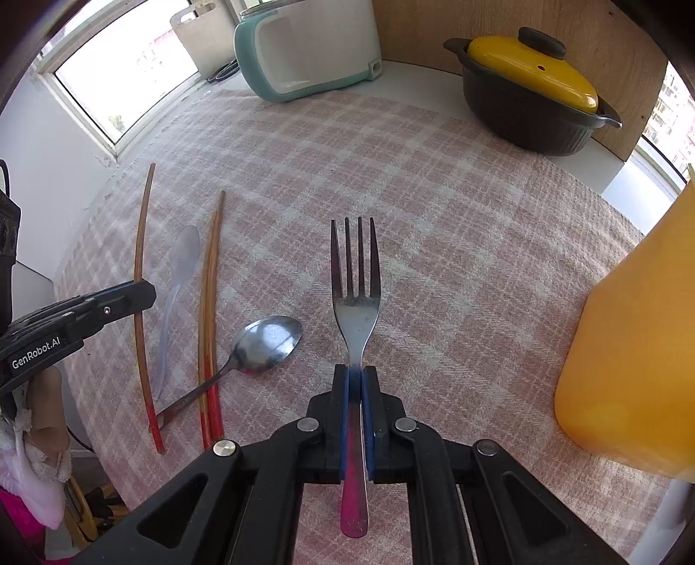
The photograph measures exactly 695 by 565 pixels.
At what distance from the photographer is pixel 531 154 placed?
0.18 m

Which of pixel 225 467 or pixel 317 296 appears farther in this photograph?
pixel 317 296

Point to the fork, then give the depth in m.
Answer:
[357,317], 0.130 m

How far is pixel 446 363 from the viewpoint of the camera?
149mm

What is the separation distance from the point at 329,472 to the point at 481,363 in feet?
0.39

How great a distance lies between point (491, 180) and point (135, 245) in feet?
1.24

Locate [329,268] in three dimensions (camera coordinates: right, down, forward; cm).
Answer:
(-1.4, -2.3, 18.1)

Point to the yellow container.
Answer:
(629, 330)

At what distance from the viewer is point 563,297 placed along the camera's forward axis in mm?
145

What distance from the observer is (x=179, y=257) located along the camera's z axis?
0.699 feet

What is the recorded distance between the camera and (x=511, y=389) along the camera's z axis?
13.6cm

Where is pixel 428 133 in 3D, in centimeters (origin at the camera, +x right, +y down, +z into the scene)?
(7.4, -16.1, 21.1)

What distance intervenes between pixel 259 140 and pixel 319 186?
122 mm

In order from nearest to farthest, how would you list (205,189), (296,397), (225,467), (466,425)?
(225,467)
(466,425)
(296,397)
(205,189)

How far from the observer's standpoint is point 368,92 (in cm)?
25.3

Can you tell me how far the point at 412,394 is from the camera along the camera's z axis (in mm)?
147

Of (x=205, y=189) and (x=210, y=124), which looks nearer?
(x=205, y=189)

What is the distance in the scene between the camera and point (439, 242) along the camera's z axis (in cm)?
17.4

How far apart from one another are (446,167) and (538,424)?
20.6 cm
